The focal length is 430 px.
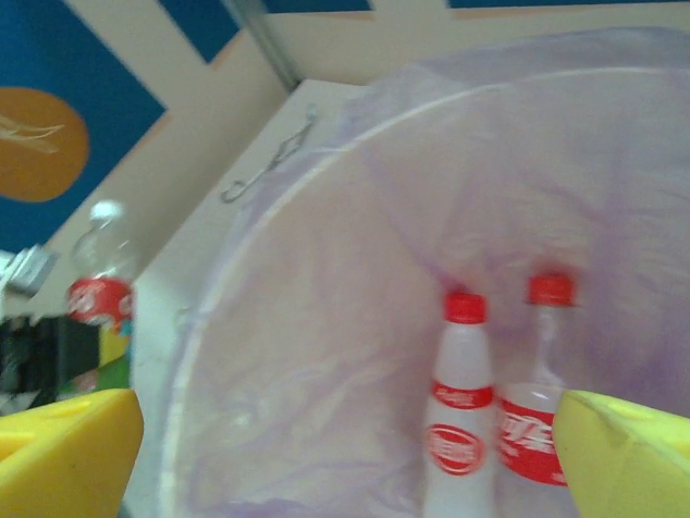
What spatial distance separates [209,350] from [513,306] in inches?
8.67

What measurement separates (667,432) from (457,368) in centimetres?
24.2

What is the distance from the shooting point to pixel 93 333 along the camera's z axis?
37.7 cm

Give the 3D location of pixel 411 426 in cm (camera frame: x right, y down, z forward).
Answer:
(5.6, 13.9, 35.6)

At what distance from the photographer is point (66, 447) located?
0.234ft

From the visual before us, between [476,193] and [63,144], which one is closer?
[476,193]

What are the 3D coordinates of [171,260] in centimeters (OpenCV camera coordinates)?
(-29.3, 0.3, 71.9)

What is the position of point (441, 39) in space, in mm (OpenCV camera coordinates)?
(133, -303, 587)

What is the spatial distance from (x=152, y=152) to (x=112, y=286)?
0.40 m

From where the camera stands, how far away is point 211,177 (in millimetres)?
834

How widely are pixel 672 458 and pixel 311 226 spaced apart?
7.22 inches

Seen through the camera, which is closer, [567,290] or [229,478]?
[229,478]

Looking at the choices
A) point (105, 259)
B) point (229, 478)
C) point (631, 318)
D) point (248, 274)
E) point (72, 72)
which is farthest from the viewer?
point (72, 72)

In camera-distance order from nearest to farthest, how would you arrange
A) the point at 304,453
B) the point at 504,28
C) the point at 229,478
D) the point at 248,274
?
the point at 229,478, the point at 248,274, the point at 304,453, the point at 504,28

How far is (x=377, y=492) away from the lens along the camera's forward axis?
293 millimetres

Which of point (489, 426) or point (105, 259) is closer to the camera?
point (489, 426)

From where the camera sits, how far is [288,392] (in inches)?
9.37

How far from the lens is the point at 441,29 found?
574 millimetres

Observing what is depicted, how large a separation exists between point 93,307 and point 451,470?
0.34 m

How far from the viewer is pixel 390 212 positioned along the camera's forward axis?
0.24 metres

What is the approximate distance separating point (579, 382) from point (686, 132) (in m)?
0.17

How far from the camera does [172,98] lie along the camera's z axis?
0.73 meters

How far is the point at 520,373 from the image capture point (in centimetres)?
29.2
